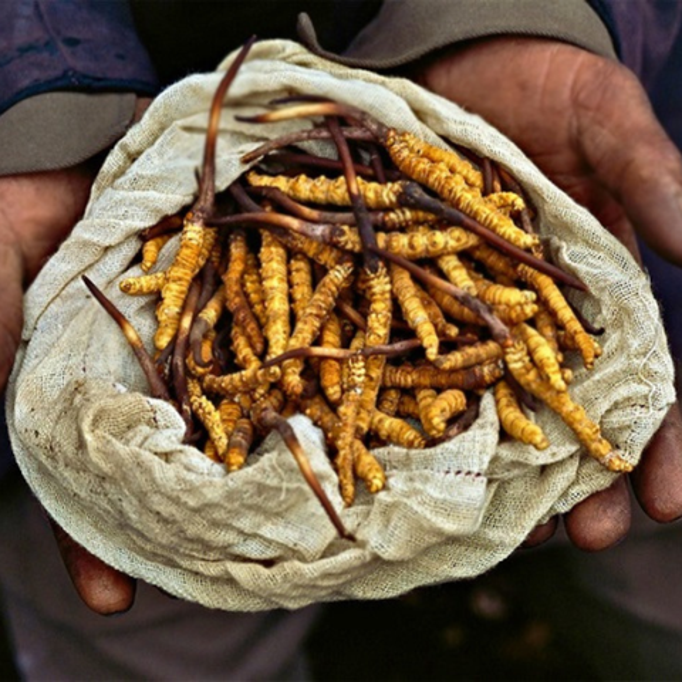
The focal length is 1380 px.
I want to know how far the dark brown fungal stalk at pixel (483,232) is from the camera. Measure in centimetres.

38.2 cm

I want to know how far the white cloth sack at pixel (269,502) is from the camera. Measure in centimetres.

36.9 cm

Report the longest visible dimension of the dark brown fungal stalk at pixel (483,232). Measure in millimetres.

58 mm

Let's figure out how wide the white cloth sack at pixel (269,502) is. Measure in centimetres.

18.2 cm

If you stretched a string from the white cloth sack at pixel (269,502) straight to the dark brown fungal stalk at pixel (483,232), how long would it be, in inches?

3.7 in

